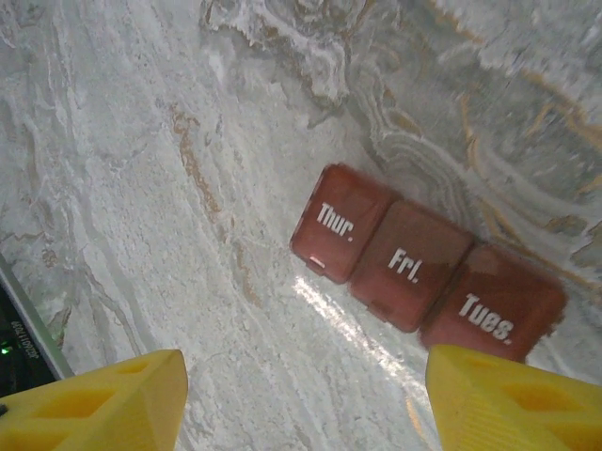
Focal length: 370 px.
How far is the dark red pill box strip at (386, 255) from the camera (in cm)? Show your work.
True size ~ 8.4 cm
Edge pixels: (304, 211), (539, 338)
Size in pixels = sqrt((539 - 304)**2 + (338 - 211)**2) = 267 px
Distance = focal length * true size / size in pixels = 370 * 8.4 / 267 = 11.6 cm
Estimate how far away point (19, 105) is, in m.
0.31
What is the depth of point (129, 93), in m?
0.23
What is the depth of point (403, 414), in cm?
14.6
